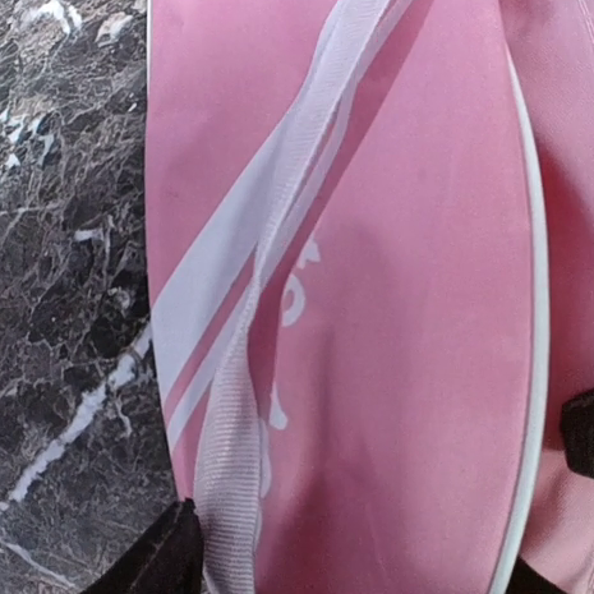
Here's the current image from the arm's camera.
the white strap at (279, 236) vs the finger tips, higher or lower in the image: Higher.
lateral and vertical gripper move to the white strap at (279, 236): 1.0 cm left, 5.3 cm up.
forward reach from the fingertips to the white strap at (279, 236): 4.7 cm.
